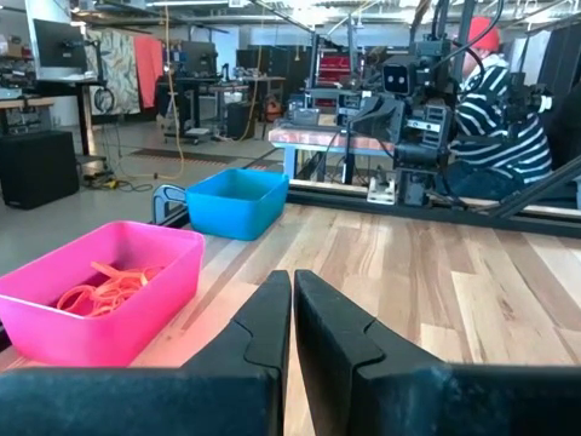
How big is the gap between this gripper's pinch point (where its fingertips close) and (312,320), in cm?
2.8

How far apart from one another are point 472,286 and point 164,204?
51.0 cm

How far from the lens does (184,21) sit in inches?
213.51

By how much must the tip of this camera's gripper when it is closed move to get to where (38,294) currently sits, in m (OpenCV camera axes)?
(-0.247, 0.055, 0.250)

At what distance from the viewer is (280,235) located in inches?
24.64

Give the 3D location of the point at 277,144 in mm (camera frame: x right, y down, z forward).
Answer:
(-64, -342, 1843)

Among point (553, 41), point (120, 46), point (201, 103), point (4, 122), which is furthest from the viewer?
point (201, 103)

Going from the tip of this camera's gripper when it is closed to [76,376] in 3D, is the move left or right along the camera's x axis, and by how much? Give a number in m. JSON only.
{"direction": "left", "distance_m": 0.020}

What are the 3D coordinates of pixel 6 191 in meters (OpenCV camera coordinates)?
(-2.366, -0.217, 3.064)

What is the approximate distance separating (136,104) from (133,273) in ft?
19.532

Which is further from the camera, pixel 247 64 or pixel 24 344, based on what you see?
pixel 247 64

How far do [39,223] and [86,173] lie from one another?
118.2cm

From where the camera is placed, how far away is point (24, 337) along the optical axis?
310 millimetres

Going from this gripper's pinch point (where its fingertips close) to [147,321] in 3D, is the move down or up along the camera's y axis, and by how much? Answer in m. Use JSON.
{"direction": "down", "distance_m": 0.074}

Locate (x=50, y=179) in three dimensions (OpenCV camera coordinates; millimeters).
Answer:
(-2070, -329, 3205)

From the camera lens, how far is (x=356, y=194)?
0.816 m

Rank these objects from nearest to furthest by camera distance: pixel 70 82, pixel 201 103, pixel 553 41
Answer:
pixel 70 82 < pixel 553 41 < pixel 201 103

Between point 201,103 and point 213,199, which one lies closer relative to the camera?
point 213,199

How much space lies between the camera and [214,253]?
0.549m

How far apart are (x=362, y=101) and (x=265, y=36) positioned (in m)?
5.550

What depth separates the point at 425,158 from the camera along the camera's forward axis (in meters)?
0.694

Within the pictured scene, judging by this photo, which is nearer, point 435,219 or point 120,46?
point 435,219

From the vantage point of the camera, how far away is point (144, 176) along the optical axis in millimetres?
4040

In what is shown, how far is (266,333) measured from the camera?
0.068 m

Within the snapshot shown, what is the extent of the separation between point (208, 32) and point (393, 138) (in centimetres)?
577.3

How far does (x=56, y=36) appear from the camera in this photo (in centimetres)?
355.6

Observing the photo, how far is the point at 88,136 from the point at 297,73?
2.985m
